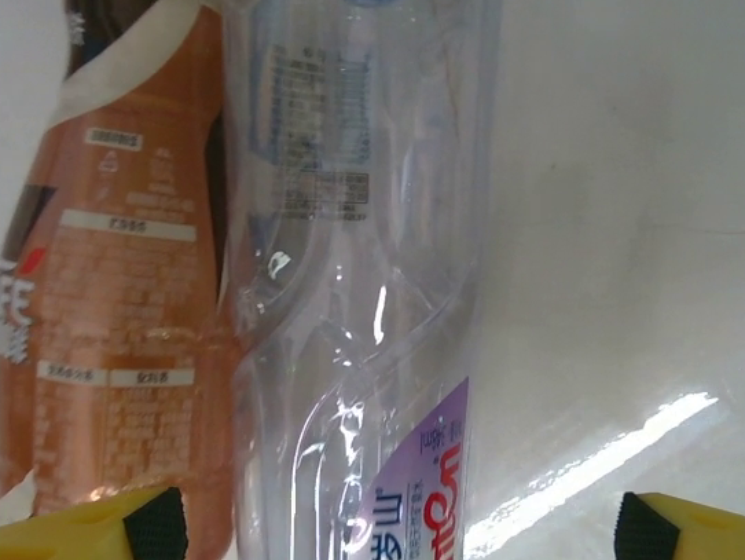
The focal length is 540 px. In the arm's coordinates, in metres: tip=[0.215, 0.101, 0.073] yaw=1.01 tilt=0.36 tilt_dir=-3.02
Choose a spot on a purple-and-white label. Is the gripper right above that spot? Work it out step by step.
Purple-and-white label: pixel (404, 549)
Spot straight below the gripper: (418, 482)
Error right in the picture ~ -0.003 m
Error up in the picture ~ -0.015 m
Picture right, in the arm's axes = (cos(yaw), sin(yaw)) = (cos(1.01), sin(1.01)) = (0.532, 0.847)
Picture up, in the arm's axes = (-sin(yaw), cos(yaw)) = (-0.847, 0.532)
Move = error right * picture right + error up * picture up = -0.003 * (0.532, 0.847) + (-0.015) * (-0.847, 0.532) = (0.011, -0.011) m
New position = tip + move = (0.215, 0.101) + (0.011, -0.011) = (0.226, 0.090) m
Length of the move = sqrt(0.011**2 + (-0.011)**2) = 0.016 m
Lined up (within 0.02 m)? 0.016 < 0.02, so yes
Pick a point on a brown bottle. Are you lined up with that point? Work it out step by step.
Brown bottle: pixel (117, 357)
Spot straight below the gripper: (418, 482)
Error right in the picture ~ -0.062 m
Error up in the picture ~ 0.024 m
Picture right, in the arm's axes = (cos(yaw), sin(yaw)) = (cos(1.01), sin(1.01)) = (0.532, 0.847)
Picture up, in the arm's axes = (-sin(yaw), cos(yaw)) = (-0.847, 0.532)
Move = error right * picture right + error up * picture up = -0.062 * (0.532, 0.847) + 0.024 * (-0.847, 0.532) = (-0.053, -0.040) m
New position = tip + move = (0.215, 0.101) + (-0.053, -0.040) = (0.162, 0.061) m
Length of the move = sqrt((-0.053)**2 + (-0.040)**2) = 0.066 m
Lined up (within 0.02 m)? 0.066 >= 0.02, so no
